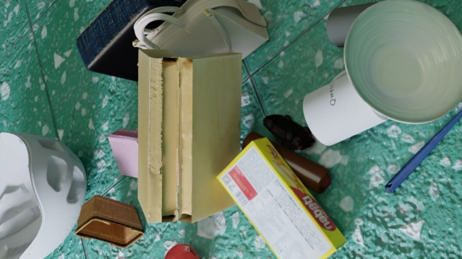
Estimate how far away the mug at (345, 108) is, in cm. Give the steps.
Opposite edges: (310, 131), (361, 97)
Physical size ≈ 8.9 cm
Size in pixels = √((361 - 310)² + (131 - 97)²) = 61 px
Focal length ≈ 660 px
Depth = focal length × physical size / size in pixels = 660 × 8.9 / 61 = 96.3 cm
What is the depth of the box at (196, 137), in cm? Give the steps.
Opposite edges: (187, 57), (187, 222)
Physical size ≈ 25.2 cm
Size in pixels = 222 - 57 = 165 px
Depth = focal length × physical size / size in pixels = 660 × 25.2 / 165 = 100.8 cm
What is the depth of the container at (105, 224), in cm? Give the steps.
Opposite edges: (79, 214), (144, 231)
Physical size ≈ 12.2 cm
Size in pixels = √((144 - 79)² + (231 - 214)²) = 67 px
Depth = focal length × physical size / size in pixels = 660 × 12.2 / 67 = 120.2 cm
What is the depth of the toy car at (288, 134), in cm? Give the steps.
Opposite edges: (264, 117), (311, 146)
Physical size ≈ 8.7 cm
Size in pixels = √((311 - 264)² + (146 - 117)²) = 55 px
Depth = focal length × physical size / size in pixels = 660 × 8.7 / 55 = 104.4 cm
